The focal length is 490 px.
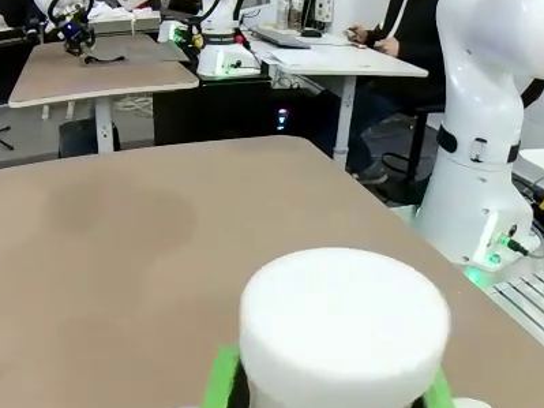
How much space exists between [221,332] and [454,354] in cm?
17.1

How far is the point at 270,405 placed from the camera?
11.1 cm

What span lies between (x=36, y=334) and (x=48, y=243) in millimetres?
135

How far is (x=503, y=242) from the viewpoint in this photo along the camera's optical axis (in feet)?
2.137

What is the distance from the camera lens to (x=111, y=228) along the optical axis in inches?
18.64

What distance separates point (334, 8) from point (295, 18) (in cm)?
199.6

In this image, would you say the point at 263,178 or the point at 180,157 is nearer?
the point at 263,178

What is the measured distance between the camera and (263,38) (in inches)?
86.42

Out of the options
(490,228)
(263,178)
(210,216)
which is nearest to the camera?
(210,216)

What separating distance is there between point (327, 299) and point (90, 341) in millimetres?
265

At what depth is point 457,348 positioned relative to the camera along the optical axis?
335mm

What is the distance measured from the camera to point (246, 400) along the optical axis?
124 mm

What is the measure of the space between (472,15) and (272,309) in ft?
1.838

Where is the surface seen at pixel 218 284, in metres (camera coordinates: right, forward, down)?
(-0.044, 0.398, 0.065)

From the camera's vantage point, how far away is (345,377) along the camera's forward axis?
9.8cm

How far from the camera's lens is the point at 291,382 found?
0.103m

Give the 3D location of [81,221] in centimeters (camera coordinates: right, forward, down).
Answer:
(-19.8, 48.5, 1.6)

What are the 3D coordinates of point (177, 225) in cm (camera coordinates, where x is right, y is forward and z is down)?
(-9.4, 48.5, 2.1)

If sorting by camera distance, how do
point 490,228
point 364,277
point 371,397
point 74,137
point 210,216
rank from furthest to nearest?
point 74,137
point 490,228
point 210,216
point 364,277
point 371,397

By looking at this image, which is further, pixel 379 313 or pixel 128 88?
pixel 128 88

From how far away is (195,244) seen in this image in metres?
0.452

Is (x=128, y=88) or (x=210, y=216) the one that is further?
(x=128, y=88)

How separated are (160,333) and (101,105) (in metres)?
1.270
